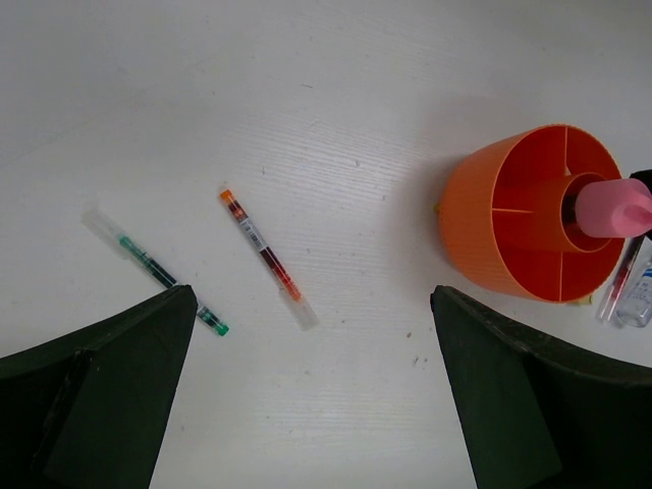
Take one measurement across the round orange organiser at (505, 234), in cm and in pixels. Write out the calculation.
Physical size ≈ 14.5 cm
Edges: (528, 131), (533, 297)
Apparent size = √((533 − 528)² + (297 − 131)²) = 166 px
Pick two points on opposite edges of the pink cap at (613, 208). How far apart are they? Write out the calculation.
Physical size ≈ 3.9 cm
Edges: (613, 180), (613, 236)
Apparent size = 236 − 180 = 56 px
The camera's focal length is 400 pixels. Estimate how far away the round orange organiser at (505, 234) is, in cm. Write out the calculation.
Depth = focal length × physical size / apparent size = 400 × 14.5 / 166 = 34.9 cm
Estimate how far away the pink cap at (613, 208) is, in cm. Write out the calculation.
Depth = focal length × physical size / apparent size = 400 × 3.9 / 56 = 27.9 cm
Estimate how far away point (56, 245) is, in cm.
29.9
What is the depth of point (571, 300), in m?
0.33
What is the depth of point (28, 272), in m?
0.29
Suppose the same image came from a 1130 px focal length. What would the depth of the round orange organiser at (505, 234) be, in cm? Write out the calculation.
Depth = focal length × physical size / apparent size = 1130 × 14.5 / 166 = 98.7 cm
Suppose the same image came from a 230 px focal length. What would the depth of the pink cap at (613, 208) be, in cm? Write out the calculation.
Depth = focal length × physical size / apparent size = 230 × 3.9 / 56 = 16.0 cm
